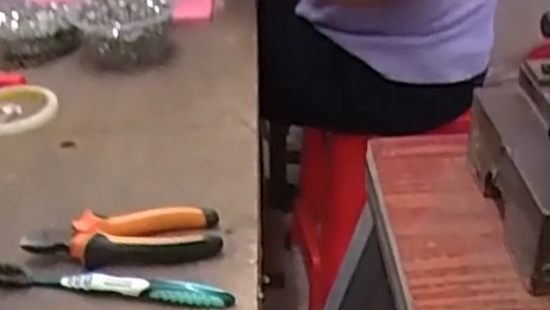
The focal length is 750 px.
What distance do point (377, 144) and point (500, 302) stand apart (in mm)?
265

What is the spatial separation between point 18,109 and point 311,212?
34.18 inches

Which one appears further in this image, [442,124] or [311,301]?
[311,301]

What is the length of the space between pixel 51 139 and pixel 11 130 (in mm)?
48

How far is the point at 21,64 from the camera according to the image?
0.92m

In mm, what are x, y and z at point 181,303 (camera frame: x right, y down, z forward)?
(-68, 108, 545)

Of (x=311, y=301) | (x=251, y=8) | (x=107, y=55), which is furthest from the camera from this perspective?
(x=311, y=301)

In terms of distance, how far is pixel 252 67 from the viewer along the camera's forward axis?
904 millimetres

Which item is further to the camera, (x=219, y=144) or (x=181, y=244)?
(x=219, y=144)

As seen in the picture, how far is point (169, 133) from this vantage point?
2.556 feet

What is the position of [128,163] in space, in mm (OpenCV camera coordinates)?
(-142, 8, 729)

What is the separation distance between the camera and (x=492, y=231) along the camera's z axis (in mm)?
662

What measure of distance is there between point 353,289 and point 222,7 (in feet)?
1.48

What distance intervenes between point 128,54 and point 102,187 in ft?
0.77

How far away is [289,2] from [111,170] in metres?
0.66

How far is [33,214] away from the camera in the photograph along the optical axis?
2.217ft

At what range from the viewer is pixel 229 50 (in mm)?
965

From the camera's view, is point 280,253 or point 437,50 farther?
point 280,253

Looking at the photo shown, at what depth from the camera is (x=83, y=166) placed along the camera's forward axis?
73.0 centimetres

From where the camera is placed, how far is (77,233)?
1.937ft

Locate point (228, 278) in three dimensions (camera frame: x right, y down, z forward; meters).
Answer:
(-0.035, 0.094, 0.569)

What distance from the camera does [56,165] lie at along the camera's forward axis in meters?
0.73

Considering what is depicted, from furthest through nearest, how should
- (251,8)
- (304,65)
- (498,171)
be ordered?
(304,65)
(251,8)
(498,171)
